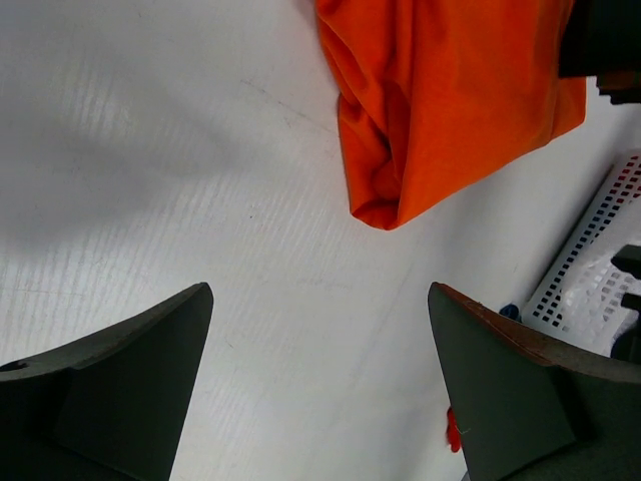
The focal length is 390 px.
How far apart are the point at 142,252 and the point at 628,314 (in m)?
0.515

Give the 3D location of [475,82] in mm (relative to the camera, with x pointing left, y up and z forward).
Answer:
(-78, 80, 185)

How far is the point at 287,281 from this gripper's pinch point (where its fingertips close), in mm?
86

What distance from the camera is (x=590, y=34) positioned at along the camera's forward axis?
21.8cm

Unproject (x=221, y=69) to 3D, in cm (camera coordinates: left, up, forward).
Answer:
(3.7, 7.4, 16.2)

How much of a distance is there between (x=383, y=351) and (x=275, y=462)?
122mm

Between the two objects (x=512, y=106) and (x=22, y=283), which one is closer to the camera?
(x=22, y=283)

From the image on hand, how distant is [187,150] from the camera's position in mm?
167

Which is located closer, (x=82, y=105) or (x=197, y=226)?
(x=82, y=105)

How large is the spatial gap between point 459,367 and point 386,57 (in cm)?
14.2

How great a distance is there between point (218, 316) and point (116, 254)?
0.066 metres

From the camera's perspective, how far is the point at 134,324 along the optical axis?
0.103m

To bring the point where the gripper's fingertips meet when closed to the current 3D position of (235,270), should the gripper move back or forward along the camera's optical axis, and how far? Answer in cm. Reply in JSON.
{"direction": "forward", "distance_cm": 5.8}

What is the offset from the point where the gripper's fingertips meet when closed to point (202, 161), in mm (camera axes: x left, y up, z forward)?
(46, 55, 23)

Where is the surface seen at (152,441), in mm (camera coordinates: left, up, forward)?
(40, -49, 101)

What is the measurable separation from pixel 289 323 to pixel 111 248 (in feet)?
0.395

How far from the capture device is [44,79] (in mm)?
129

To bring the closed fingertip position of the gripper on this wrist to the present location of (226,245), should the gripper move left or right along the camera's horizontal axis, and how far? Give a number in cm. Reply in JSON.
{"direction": "left", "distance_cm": 4.1}

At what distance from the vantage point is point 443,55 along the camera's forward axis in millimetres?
172

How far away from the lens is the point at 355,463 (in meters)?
0.392

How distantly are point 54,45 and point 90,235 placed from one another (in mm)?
67

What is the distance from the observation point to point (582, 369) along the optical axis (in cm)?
6.8

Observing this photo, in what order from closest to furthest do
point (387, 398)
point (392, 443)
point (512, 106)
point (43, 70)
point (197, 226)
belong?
point (43, 70) → point (197, 226) → point (512, 106) → point (387, 398) → point (392, 443)

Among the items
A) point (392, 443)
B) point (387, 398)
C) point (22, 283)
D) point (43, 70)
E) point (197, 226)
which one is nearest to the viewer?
point (43, 70)

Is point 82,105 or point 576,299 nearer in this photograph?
point 82,105

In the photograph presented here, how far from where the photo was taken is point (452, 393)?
12.3cm

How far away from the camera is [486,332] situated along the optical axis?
96 mm
